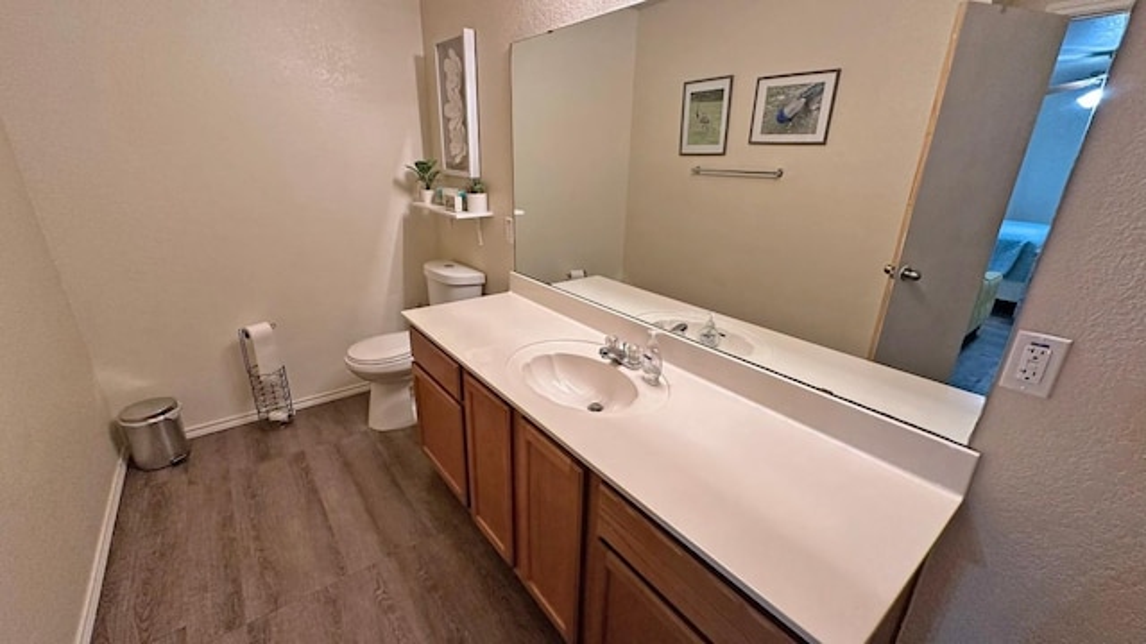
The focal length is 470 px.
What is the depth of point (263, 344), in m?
2.475
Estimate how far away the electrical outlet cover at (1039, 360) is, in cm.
80.2
